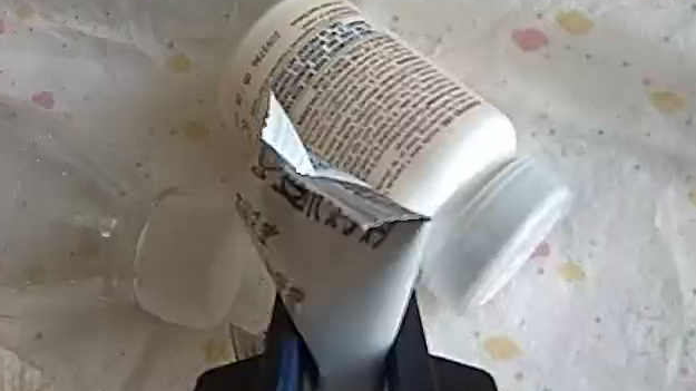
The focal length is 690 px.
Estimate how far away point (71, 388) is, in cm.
17.4
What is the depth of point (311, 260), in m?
0.105
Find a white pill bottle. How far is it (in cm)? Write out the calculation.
Location: (369, 105)
Endpoints: (252, 24), (529, 253)
Apparent span = sqrt((529 - 252)^2 + (253 - 24)^2) = 359 px
Physical span: about 8.4 cm
Depth = focal length * physical span / apparent span = 690 * 8.4 / 359 = 16.1 cm
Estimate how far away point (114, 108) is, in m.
0.216
